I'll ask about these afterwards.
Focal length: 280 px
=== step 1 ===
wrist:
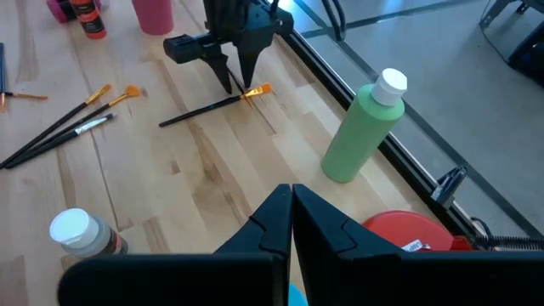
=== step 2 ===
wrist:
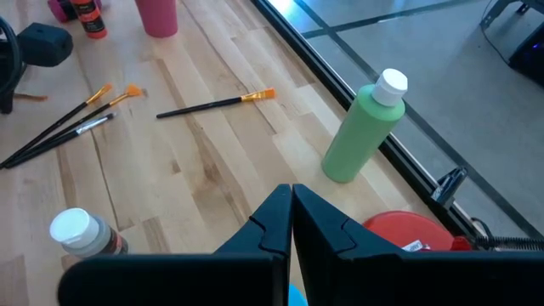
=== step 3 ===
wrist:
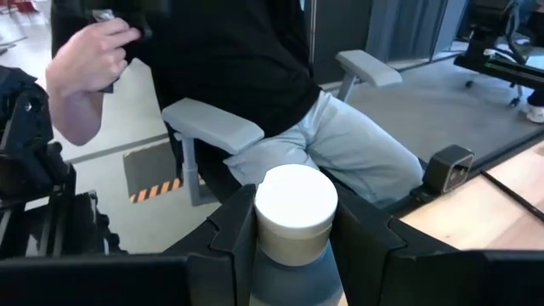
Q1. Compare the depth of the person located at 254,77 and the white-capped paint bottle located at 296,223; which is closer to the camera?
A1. The white-capped paint bottle

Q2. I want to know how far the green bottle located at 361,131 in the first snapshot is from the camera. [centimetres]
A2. Approx. 28.9 centimetres

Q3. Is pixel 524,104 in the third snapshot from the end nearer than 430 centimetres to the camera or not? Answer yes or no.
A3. Yes

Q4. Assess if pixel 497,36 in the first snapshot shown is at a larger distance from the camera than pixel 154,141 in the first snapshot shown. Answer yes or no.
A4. Yes

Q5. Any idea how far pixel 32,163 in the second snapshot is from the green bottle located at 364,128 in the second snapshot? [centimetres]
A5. Approx. 39.6 centimetres

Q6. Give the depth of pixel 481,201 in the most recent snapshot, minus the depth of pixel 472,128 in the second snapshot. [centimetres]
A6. -133.0 centimetres

